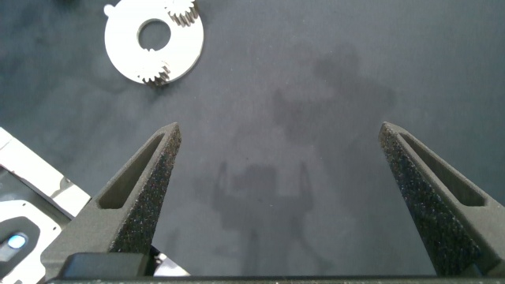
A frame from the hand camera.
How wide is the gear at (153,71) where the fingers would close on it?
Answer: roughly 0.042m
